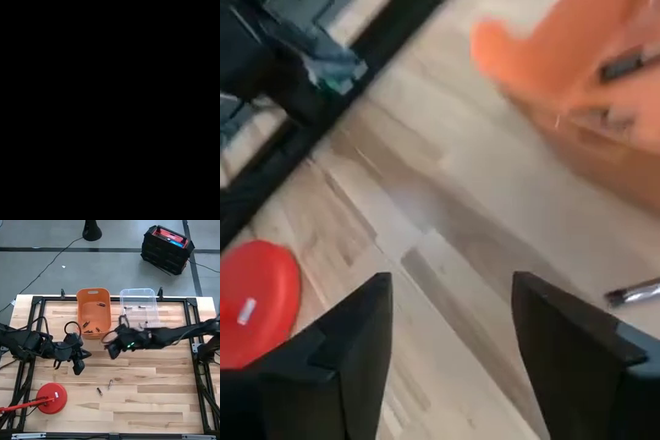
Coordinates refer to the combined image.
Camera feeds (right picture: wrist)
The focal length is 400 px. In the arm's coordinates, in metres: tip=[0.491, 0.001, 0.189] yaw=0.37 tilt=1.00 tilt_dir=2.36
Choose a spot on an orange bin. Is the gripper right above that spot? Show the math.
Orange bin: pixel (657, 111)
Where the gripper would land: (600, 375)
Error right in the image ~ 0.080 m
Error up in the image ~ 0.175 m
Image right, in the arm's axes = (cos(yaw), sin(yaw)) = (cos(0.37), sin(0.37)) = (0.932, 0.362)
Image up, in the arm's axes = (-sin(yaw), cos(yaw)) = (-0.362, 0.932)
Move = error right * image right + error up * image up = 0.080 * (0.932, 0.362) + 0.175 * (-0.362, 0.932) = (0.011, 0.192) m
Target = tip + move = (0.491, 0.001) + (0.011, 0.192) = (0.502, 0.193) m
Length of the move = sqrt(0.011**2 + 0.192**2) = 0.192 m
Lined up (within 0.02 m)? 0.192 >= 0.02, so no
